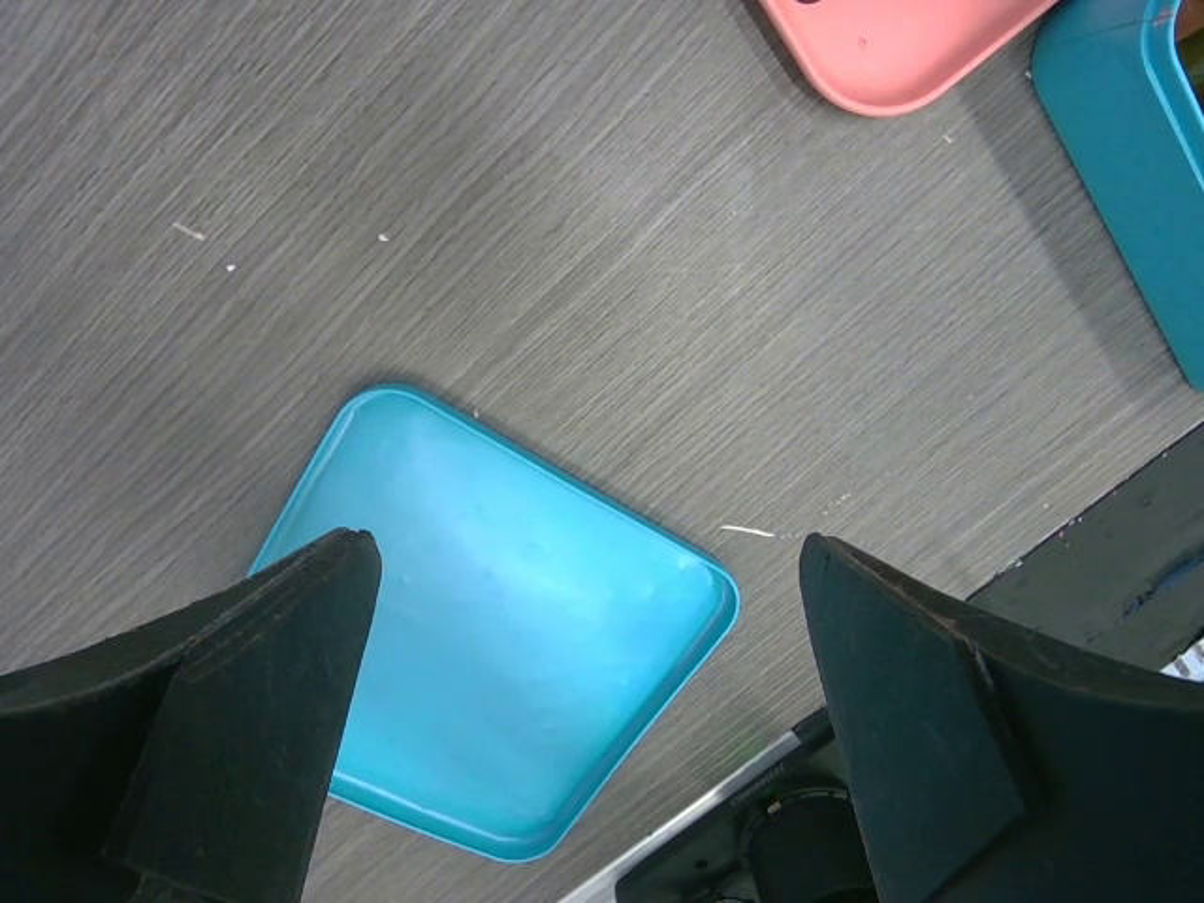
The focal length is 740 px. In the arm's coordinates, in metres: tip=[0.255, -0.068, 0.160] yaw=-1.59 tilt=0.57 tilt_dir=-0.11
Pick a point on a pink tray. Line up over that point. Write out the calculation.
Pink tray: at (879, 57)
Spot straight below the gripper: (566, 387)
Offset right in the picture ≈ 0.109 m
Offset up in the picture ≈ 0.118 m
Picture right, in the arm's axes = (cos(yaw), sin(yaw)) = (cos(-1.59), sin(-1.59)) = (-0.019, -1.000)
Picture up, in the arm's axes = (-sin(yaw), cos(yaw)) = (1.000, -0.019)
Move = offset right · picture right + offset up · picture up = 0.109 · (-0.019, -1.000) + 0.118 · (1.000, -0.019) = (0.116, -0.111) m
New position = tip + move = (0.255, -0.068) + (0.116, -0.111) = (0.371, -0.179) m
Distance to move = √(0.116² + (-0.111)²) = 0.161 m
Lined up before the move (within 0.02 m)? 0.161 ≥ 0.02, so no
